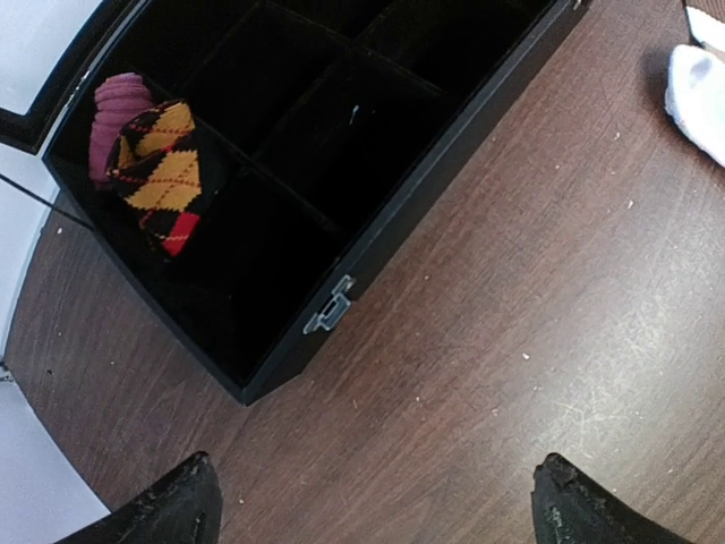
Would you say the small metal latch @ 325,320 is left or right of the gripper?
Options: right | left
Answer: left
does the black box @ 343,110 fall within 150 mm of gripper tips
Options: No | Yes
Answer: No
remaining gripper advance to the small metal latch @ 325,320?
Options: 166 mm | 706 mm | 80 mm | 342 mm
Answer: 80 mm
